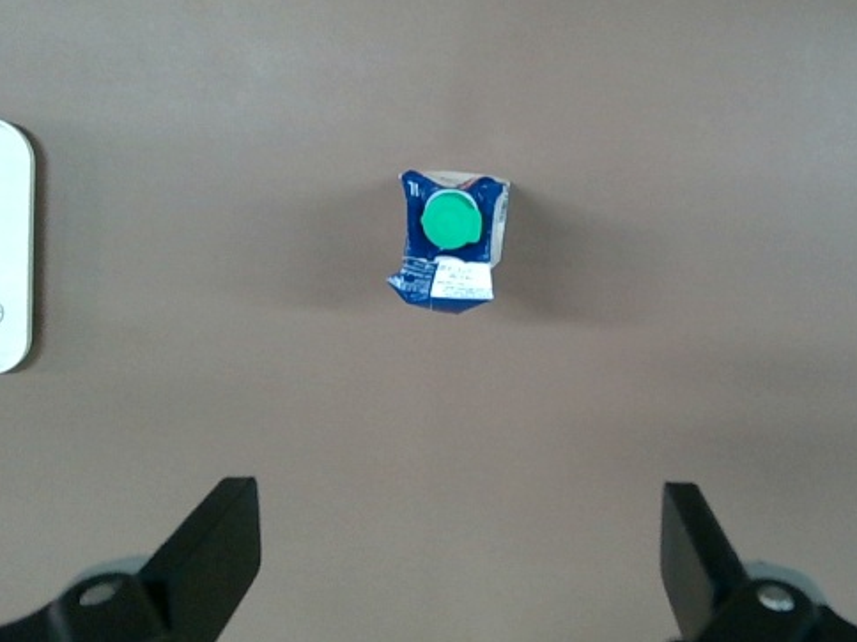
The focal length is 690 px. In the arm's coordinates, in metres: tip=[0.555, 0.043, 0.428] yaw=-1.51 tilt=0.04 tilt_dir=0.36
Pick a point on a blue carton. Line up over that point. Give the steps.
Blue carton: pixel (455, 211)
Where the gripper would land: (501, 280)
Gap right in the image ≈ -0.020 m
Gap up in the image ≈ 0.064 m
Image right, in the arm's axes = (cos(yaw), sin(yaw)) = (cos(-1.51), sin(-1.51)) = (0.061, -0.998)
Image up, in the arm's axes = (-sin(yaw), cos(yaw)) = (0.998, 0.061)
Move = gap right × image right + gap up × image up = -0.020 × (0.061, -0.998) + 0.064 × (0.998, 0.061) = (0.063, 0.024) m
New position = tip + move = (0.555, 0.043) + (0.063, 0.024) = (0.618, 0.067) m
Length of the move = √(0.063² + 0.024²) = 0.067 m
Lined up before moving (within 0.02 m)? 0.067 ≥ 0.02, so no
